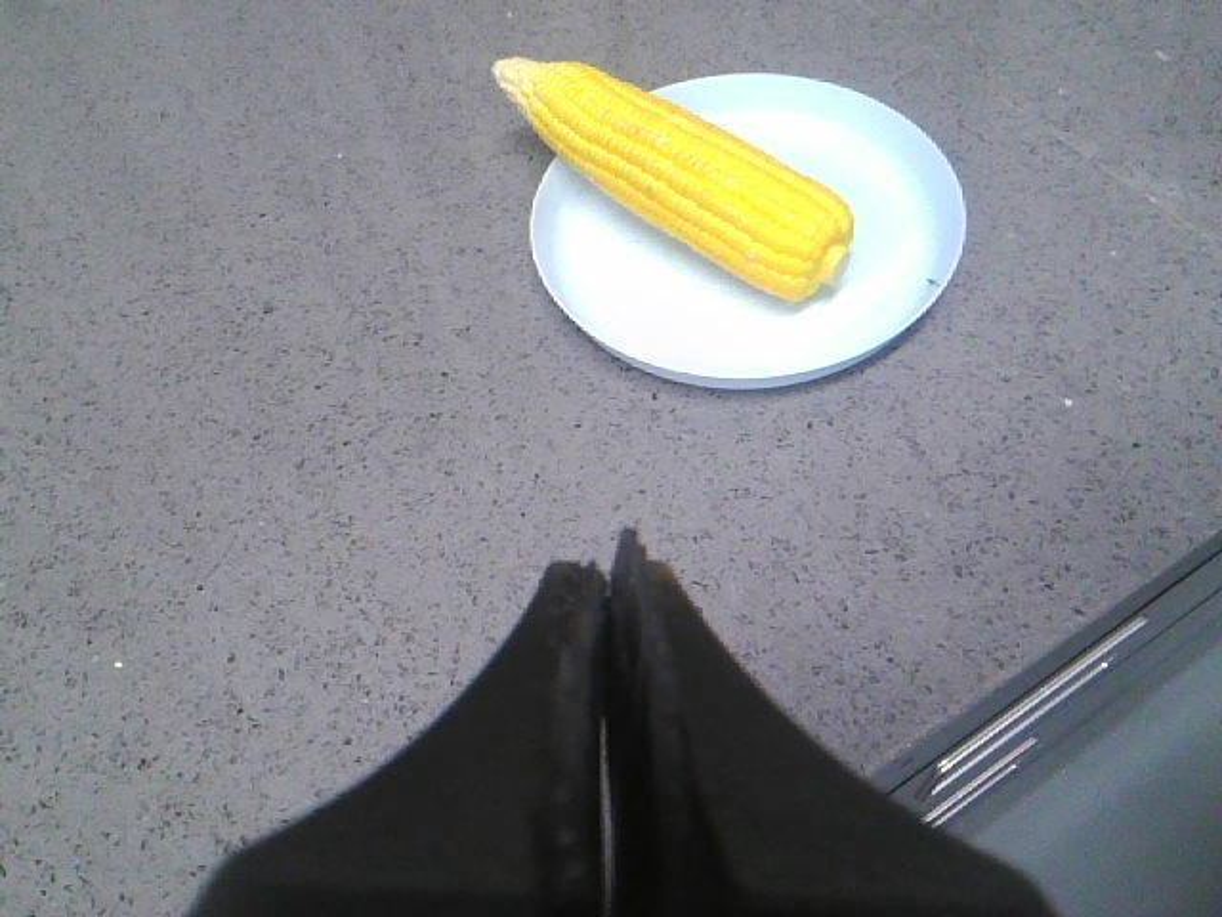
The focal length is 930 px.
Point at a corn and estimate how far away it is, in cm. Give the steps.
Position in the image: (753, 214)
Edges: (639, 215), (695, 114)
Apparent span = √((695 - 639)² + (215 - 114)²) = 115 px
Real span ≈ 4.6 cm
Distance = focal length × real span / apparent span = 930 × 4.6 / 115 = 37.2 cm
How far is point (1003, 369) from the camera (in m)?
0.366
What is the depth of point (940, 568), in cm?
32.2
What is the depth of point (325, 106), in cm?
50.5
